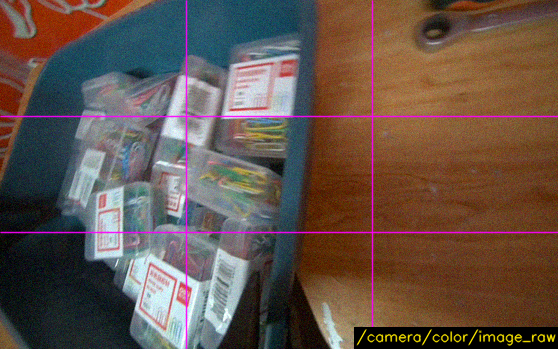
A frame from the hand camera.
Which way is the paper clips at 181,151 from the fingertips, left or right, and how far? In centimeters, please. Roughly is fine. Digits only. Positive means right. -7
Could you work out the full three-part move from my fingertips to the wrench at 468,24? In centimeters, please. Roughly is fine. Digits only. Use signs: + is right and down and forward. (+12, -11, +9)
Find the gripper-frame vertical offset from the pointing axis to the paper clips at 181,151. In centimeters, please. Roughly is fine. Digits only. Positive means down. -3
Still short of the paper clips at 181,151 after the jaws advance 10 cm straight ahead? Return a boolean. False
